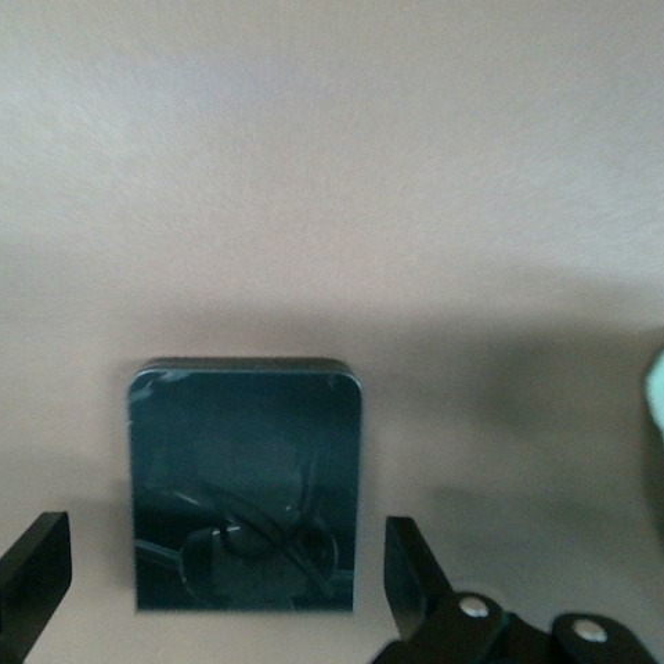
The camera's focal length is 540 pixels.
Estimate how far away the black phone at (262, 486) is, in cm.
16.5
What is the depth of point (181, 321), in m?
0.171
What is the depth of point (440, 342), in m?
0.173
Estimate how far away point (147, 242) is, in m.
0.168
